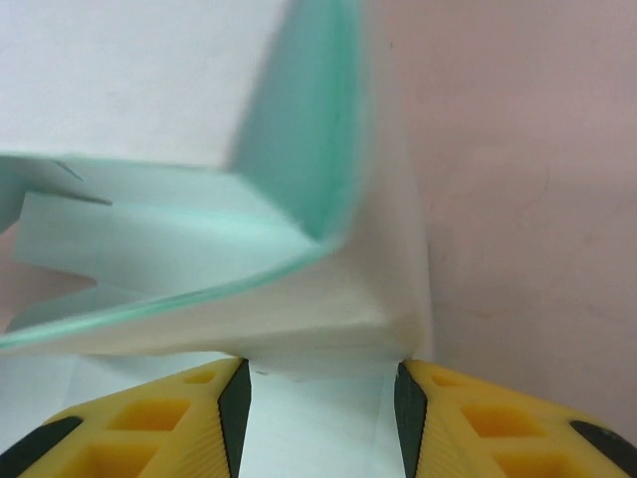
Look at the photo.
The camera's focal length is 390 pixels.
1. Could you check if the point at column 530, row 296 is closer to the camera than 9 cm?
No
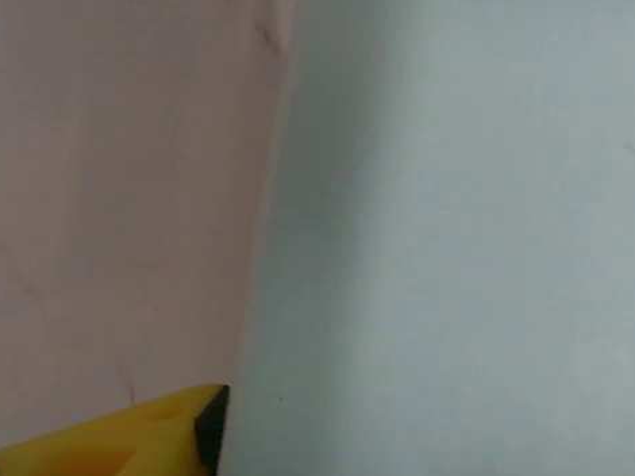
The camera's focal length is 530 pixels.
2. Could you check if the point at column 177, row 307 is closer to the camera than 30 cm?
Yes
